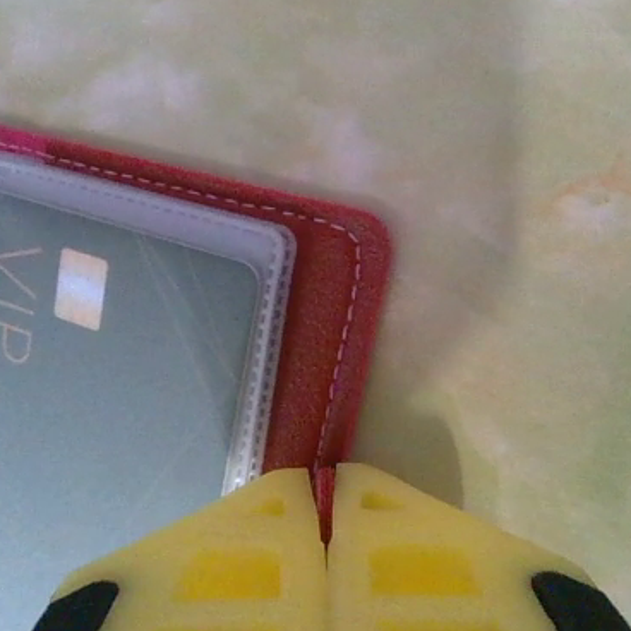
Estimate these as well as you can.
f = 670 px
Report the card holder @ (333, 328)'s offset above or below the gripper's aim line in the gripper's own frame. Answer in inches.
Shift 0.8 in up.
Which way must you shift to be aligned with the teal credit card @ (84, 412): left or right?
Pretty sure it's left.
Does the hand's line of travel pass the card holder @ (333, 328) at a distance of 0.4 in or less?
no
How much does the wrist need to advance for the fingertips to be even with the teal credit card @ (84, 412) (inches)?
Still 0.7 in.
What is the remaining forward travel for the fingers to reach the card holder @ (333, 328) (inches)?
Estimated 0.5 in.
